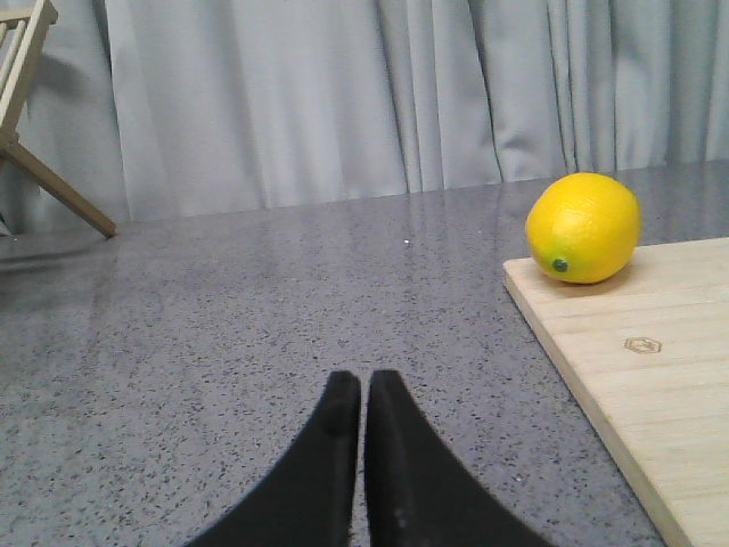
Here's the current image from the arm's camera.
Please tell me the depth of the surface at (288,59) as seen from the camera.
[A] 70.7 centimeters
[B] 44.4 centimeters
[A]
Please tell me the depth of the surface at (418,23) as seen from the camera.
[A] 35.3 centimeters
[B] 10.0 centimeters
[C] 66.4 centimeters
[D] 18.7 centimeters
[C]
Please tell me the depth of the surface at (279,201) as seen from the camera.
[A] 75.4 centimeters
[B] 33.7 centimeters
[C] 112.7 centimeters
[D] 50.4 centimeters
[A]
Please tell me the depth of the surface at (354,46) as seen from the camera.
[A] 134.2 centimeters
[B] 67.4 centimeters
[B]
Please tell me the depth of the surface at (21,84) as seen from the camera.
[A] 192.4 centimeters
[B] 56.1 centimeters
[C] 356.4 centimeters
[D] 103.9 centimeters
[B]
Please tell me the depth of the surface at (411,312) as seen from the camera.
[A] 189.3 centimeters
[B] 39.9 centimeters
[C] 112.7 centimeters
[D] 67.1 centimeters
[B]
